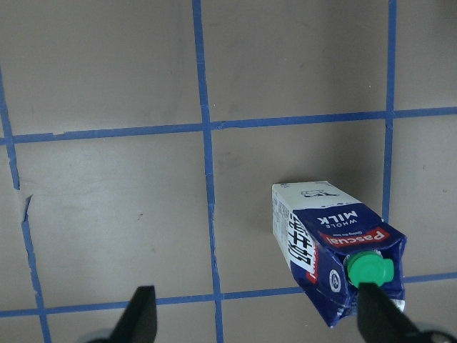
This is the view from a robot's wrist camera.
Question: How far do I shift left or right to line up with the green cap at 367,267?
Answer: 9.5 cm right

Question: how far forward along the gripper's axis is the green cap at 367,267 relative to the finger tips
Answer: 9.5 cm

